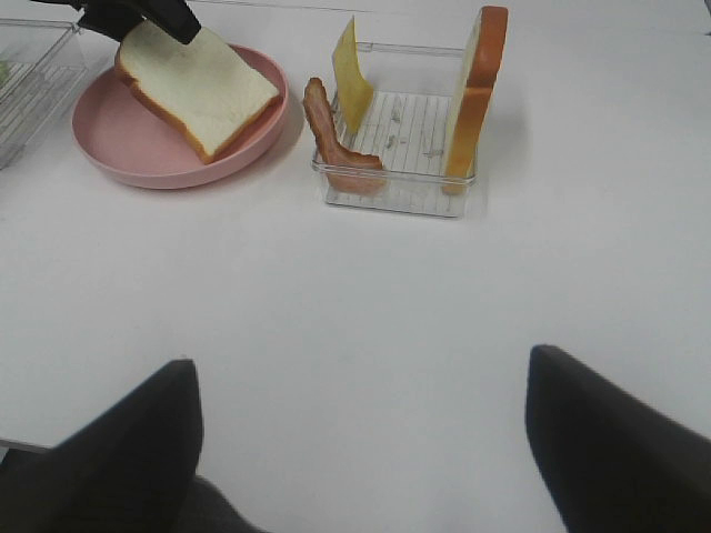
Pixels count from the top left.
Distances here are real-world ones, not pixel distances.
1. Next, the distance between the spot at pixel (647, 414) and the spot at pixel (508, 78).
~55.8 cm
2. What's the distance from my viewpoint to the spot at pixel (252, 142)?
~49.2 cm
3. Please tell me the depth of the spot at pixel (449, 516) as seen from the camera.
~32.1 cm
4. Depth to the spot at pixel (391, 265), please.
~43.9 cm
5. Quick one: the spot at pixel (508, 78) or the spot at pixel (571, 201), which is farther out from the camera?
The spot at pixel (508, 78)
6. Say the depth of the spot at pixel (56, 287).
~43.5 cm
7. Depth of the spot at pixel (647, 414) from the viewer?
~8.9 cm
